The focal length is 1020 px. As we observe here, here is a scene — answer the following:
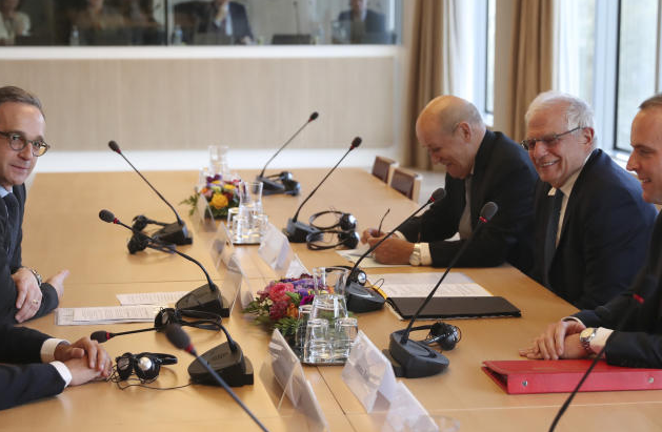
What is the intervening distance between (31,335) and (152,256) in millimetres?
1292

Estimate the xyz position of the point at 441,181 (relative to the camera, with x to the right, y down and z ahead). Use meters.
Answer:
(1.04, -0.33, 9.67)

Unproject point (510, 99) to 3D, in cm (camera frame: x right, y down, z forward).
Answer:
(141, -91, 804)

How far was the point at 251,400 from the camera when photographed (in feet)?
7.08

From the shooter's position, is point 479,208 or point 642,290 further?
point 479,208

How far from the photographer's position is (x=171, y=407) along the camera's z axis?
2127 mm

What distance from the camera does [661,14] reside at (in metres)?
6.34

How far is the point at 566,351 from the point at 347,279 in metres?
0.82

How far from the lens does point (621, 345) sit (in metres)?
2.37

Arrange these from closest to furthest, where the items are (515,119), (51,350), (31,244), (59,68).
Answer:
1. (51,350)
2. (31,244)
3. (515,119)
4. (59,68)

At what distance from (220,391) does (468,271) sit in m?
1.45

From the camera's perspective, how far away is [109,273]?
11.2 ft

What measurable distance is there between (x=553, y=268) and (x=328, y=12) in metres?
7.23

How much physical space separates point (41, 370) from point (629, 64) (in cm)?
577

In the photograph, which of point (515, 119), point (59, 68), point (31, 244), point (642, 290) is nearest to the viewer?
point (642, 290)

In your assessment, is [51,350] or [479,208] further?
[479,208]

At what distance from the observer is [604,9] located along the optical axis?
723cm

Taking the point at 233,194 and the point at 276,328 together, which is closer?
the point at 276,328

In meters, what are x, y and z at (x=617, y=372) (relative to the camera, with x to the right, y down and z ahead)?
(0.62, 0.34, 2.24)

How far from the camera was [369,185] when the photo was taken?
18.1 feet

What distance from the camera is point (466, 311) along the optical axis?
2.86 m

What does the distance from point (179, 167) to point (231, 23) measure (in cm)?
154

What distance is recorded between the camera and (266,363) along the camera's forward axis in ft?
7.70
